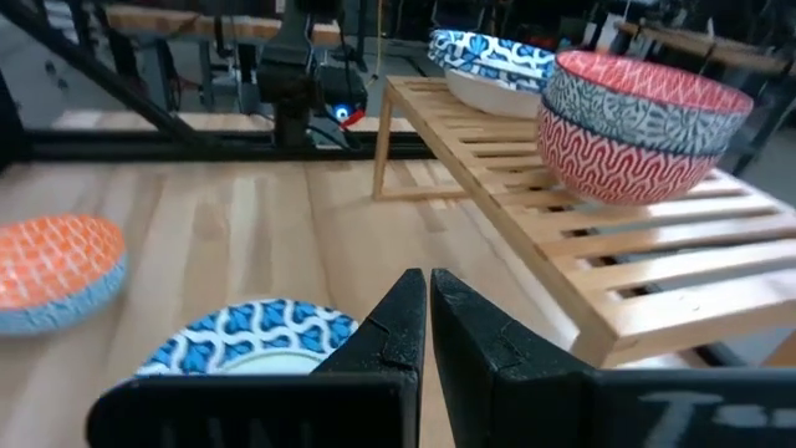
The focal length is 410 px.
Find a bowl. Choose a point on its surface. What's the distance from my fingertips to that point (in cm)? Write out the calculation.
Where the fingertips would meet: pixel (435, 291), depth ≈ 10.9 cm
Bowl: pixel (615, 173), depth ≈ 24.5 cm
Ahead = object depth - fingertip depth = 24.5 - 10.9 = 13.6 cm
Right of the fingertips ≈ 12.2 cm
Down from the fingertips ≈ -4.8 cm
Straight-line distance = √(ahead² + right² + down²) = √(13.6² + 12.2² + (-4.8)²) = 18.9 cm
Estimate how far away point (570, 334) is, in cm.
41.1
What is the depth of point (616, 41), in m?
3.468
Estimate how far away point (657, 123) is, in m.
0.222
